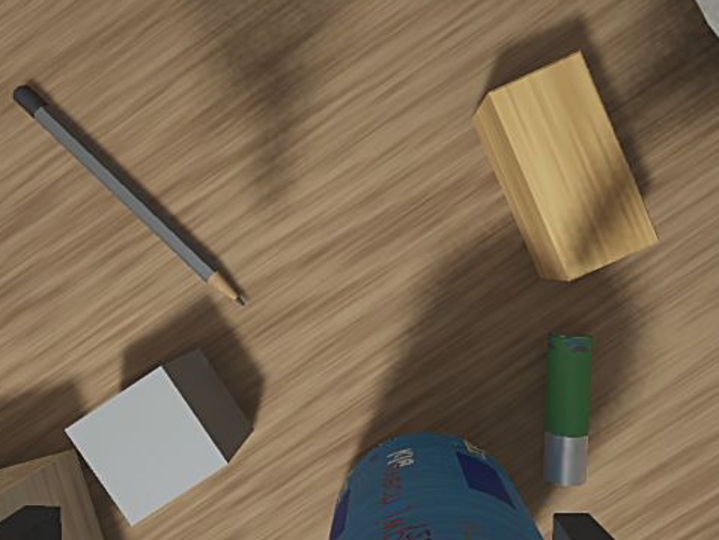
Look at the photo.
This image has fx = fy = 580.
[request] camera to the pencil near (122,190) distance pls
A rough figure will do.
[reply] 20 cm
[request] Pick the nearer of the surface at (209,41) and the cube near (161,435).
[reply] the cube near (161,435)
[request] i need the depth for the surface at (464,172)
A rough figure will do.
[reply] 20 cm
[request] At what distance from the camera does the battery near (567,408) appear? A rough figure will do.
[reply] 19 cm
[request] Which object has the greater depth, the surface at (500,122) or the surface at (131,289)?
[reply] the surface at (131,289)
[request] Find the distance between the block near (563,170) and the camera. A rough figure will do.
[reply] 17 cm
[request] What distance is the surface at (115,14) from the camera at? A rough figure will do.
[reply] 21 cm
[request] The surface at (163,68) — depth? A rough figure will do.
[reply] 21 cm
